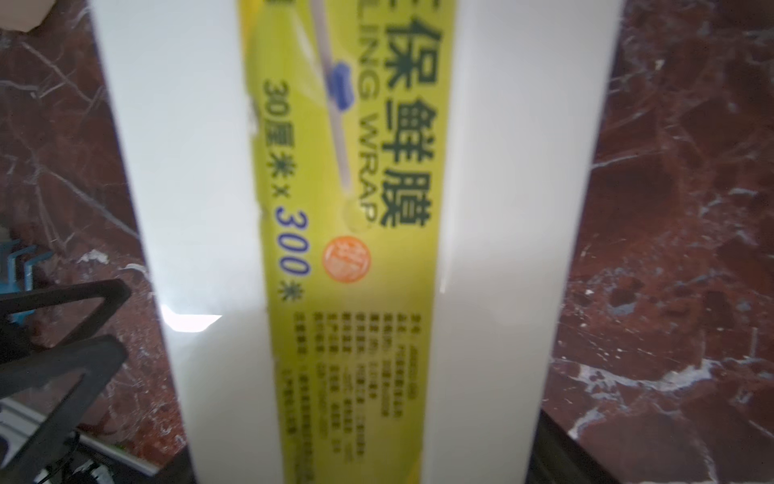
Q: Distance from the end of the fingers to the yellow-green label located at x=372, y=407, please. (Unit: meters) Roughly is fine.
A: Looks like 0.05 meters.
